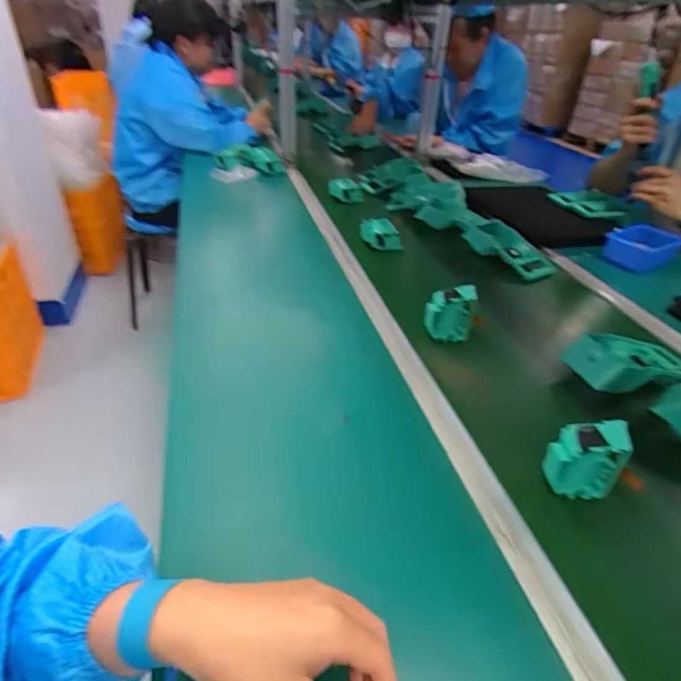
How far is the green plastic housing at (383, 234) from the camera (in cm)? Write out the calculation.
Edge pixels: (360, 235), (399, 235)
Real span: about 8.4 cm
Span in the image = 399 - 360 = 39 px
Focal length: about 470 px
Distance from the camera = focal length * real span / span in the image = 470 * 8.4 / 39 = 101.2 cm
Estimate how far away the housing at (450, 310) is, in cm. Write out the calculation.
Edge pixels: (456, 286), (456, 342)
Real span: about 8.5 cm
Span in the image = 342 - 286 = 56 px
Distance from the camera = focal length * real span / span in the image = 470 * 8.5 / 56 = 71.3 cm
